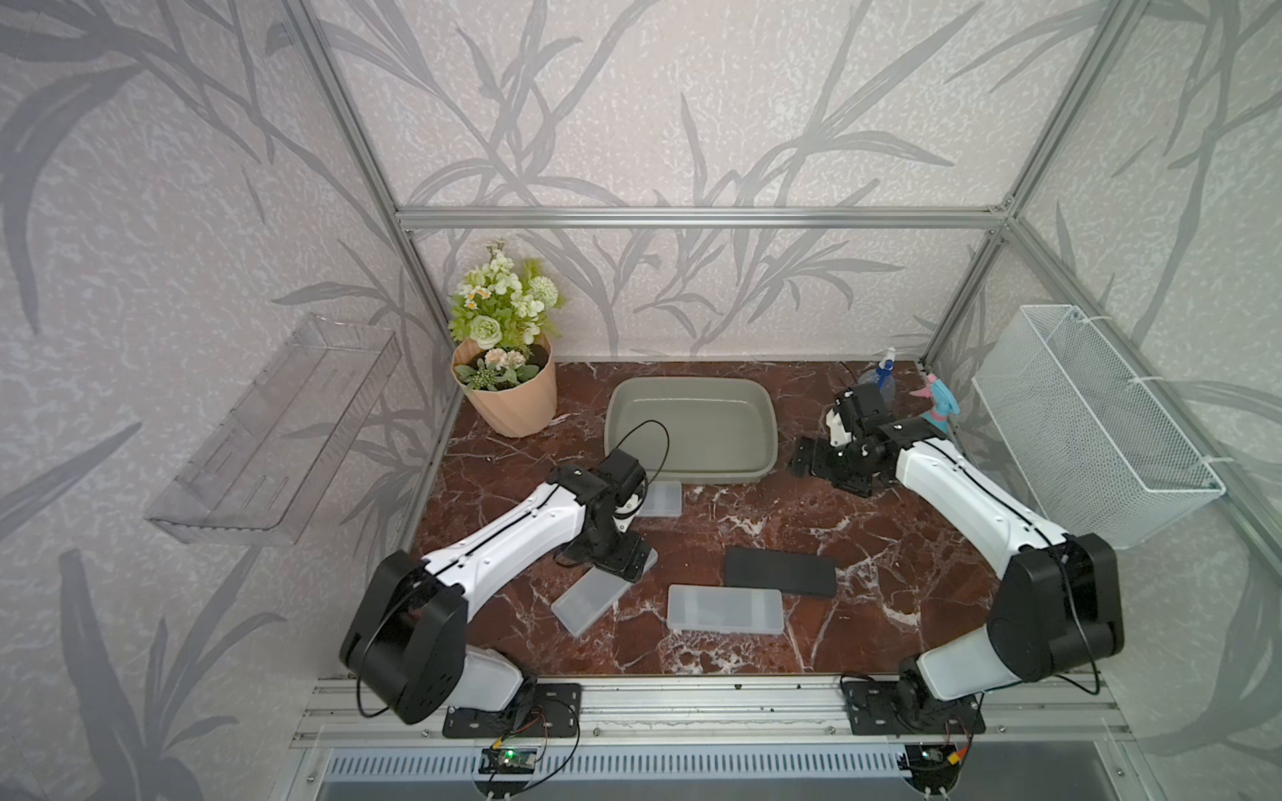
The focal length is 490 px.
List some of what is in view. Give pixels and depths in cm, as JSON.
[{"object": "artificial green white flowers", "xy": [500, 311], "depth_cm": 91.9}]
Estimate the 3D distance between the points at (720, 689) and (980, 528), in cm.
49.5
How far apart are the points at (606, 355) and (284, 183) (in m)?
0.707
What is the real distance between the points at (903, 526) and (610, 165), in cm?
88.0
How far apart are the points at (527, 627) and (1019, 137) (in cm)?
121.0
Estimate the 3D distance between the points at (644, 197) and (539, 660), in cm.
85.1
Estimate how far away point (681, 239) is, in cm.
102.9
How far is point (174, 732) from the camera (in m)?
0.562
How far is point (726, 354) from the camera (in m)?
1.247
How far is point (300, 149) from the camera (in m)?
0.749
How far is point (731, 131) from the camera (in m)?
0.866
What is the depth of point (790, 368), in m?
1.221
